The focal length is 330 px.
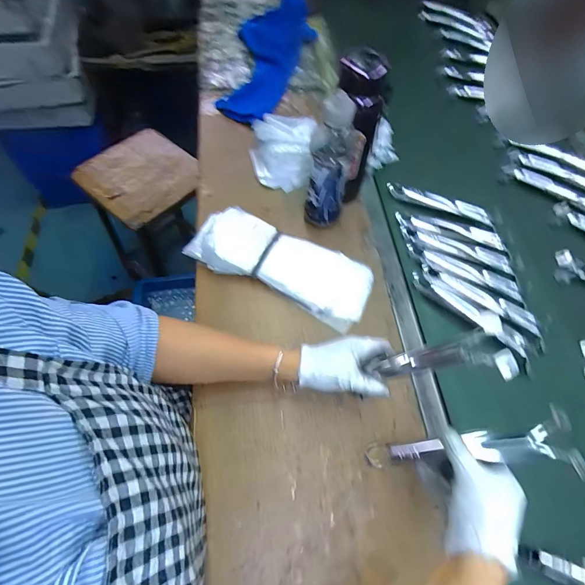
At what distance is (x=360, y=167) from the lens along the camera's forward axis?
568 millimetres

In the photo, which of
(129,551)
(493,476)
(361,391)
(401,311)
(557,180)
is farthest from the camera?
(557,180)

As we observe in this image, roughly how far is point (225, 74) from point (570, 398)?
996 millimetres

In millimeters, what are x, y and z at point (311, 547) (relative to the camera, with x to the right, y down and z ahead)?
(22, 298, 389)

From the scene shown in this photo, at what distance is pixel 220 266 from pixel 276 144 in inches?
10.23

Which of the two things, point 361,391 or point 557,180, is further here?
point 557,180

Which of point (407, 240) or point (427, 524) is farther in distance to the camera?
point (407, 240)

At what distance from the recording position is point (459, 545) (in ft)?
0.922

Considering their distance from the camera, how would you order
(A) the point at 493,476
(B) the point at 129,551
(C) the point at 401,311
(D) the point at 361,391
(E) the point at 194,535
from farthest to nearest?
(C) the point at 401,311, (D) the point at 361,391, (A) the point at 493,476, (E) the point at 194,535, (B) the point at 129,551

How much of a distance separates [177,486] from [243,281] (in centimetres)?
32.8

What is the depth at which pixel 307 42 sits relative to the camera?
3.000 feet

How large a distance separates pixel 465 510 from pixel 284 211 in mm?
507

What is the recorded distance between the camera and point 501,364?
0.345 meters

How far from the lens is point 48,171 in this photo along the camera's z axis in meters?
1.370

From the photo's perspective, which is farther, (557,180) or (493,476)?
(557,180)

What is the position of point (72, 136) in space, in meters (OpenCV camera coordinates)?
(-0.815, -0.578, 1.254)

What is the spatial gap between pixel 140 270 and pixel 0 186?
66.8cm

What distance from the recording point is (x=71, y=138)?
1260mm

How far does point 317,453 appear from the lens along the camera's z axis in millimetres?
441

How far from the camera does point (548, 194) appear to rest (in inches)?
27.08

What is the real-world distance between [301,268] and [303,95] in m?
0.502

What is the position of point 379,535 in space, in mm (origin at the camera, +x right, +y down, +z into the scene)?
(106, 295, 405)

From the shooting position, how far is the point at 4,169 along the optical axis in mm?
1337
